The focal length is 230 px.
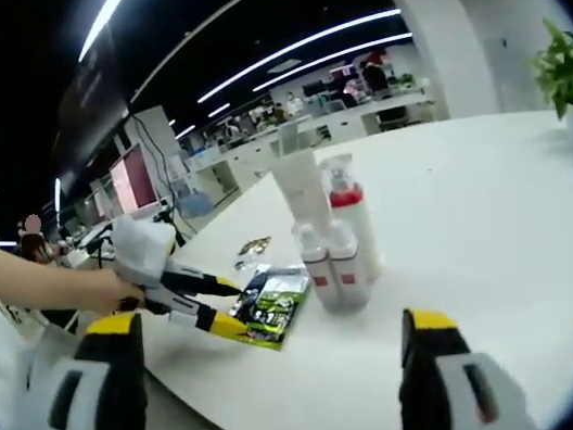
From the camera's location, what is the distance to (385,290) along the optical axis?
259 mm

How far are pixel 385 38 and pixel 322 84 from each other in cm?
212.3

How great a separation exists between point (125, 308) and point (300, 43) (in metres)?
4.93

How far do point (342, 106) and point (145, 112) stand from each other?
161.81 inches

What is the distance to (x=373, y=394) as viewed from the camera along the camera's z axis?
0.15 m

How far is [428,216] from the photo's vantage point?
344 millimetres

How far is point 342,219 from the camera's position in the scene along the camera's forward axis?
226 mm

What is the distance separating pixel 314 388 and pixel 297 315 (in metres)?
0.11

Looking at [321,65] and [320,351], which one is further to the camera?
[321,65]

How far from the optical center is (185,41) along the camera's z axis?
7.292 ft

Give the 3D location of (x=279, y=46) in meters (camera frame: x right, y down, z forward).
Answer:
(-0.083, -3.424, 3.697)

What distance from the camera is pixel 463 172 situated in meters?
0.40

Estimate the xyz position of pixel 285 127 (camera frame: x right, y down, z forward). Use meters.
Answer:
(0.002, -0.809, 2.005)

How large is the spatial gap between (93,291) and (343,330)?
0.996 feet

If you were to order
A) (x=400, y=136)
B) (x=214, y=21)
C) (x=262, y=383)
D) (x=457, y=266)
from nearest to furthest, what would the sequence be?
1. (x=262, y=383)
2. (x=457, y=266)
3. (x=400, y=136)
4. (x=214, y=21)

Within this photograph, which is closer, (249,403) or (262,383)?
(249,403)

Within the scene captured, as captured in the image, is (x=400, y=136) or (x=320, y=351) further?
(x=400, y=136)

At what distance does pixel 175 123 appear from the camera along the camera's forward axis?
187.40 inches

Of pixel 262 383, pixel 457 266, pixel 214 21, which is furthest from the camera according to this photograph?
pixel 214 21

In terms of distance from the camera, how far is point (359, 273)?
9.21 inches

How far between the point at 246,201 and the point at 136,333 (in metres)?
0.77

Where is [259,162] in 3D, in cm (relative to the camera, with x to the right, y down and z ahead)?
(-32.9, -66.0, 278.5)

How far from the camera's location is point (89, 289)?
0.615ft
